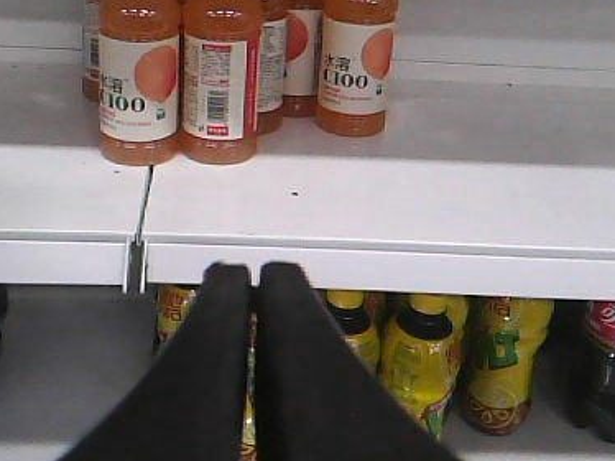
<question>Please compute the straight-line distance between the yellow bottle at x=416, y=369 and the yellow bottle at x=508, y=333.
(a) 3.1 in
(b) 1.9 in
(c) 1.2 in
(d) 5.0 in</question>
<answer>d</answer>
